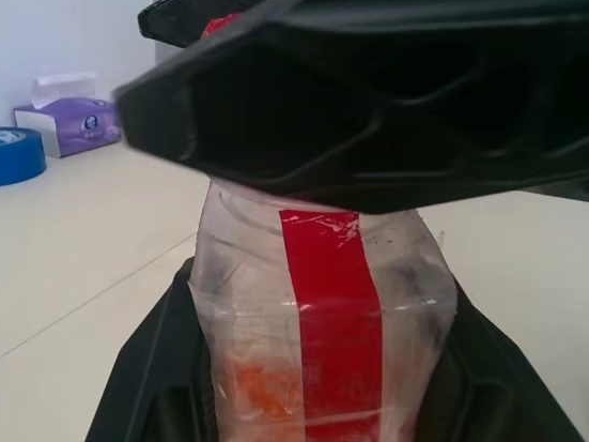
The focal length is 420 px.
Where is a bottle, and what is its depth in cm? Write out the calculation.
Position in the image: (326, 305)
Endpoints: (202, 326), (438, 361)
Apparent size = sqrt((438 - 202)^2 + (361 - 326)^2) = 239 px
True size ≈ 3.5 cm
Distance = focal length * true size / apparent size = 420 * 3.5 / 239 = 6.2 cm
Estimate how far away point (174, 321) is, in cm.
6.6
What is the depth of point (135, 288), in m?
0.32
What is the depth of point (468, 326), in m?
0.06
